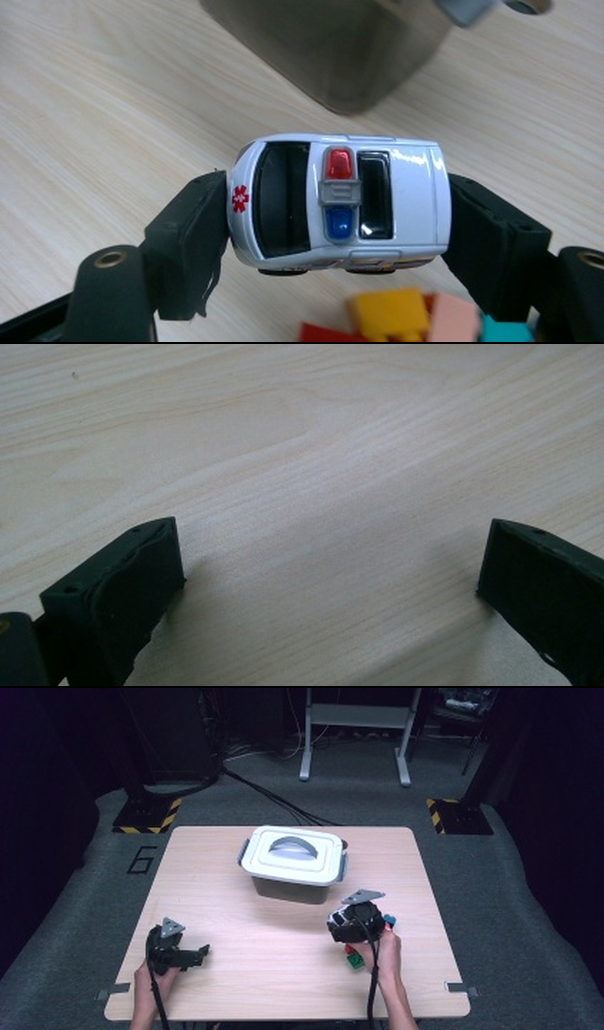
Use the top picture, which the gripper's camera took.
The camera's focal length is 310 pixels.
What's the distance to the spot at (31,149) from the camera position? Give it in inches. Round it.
8 inches
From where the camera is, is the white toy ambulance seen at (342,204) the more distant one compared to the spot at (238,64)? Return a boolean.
false
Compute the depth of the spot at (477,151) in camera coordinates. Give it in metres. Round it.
0.22 metres
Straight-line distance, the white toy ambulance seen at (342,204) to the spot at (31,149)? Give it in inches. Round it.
10 inches
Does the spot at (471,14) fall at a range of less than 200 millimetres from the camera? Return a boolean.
true
